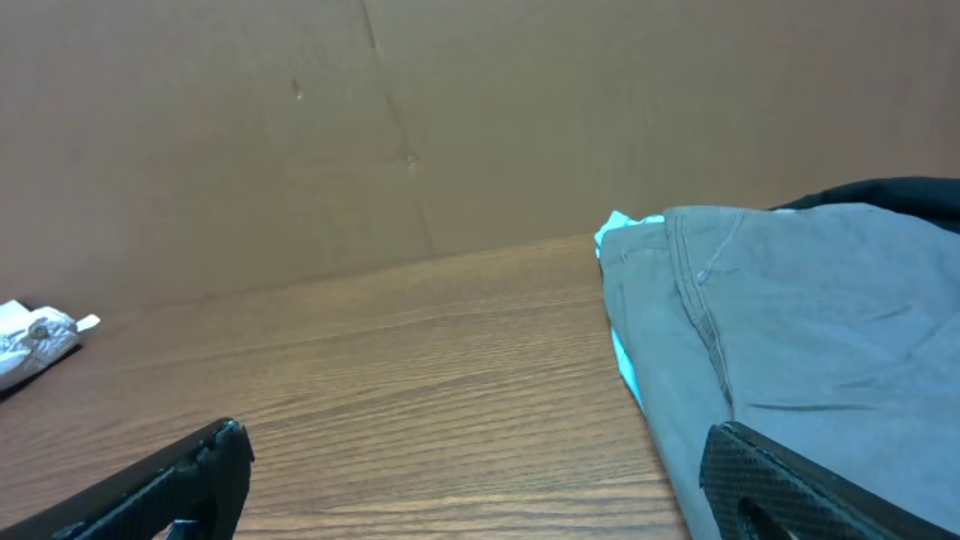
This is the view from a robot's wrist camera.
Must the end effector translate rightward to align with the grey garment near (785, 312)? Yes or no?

Yes

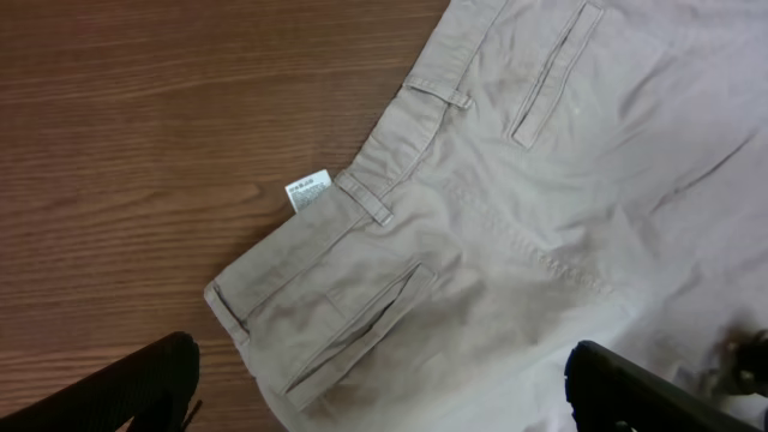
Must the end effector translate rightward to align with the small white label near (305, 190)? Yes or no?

No

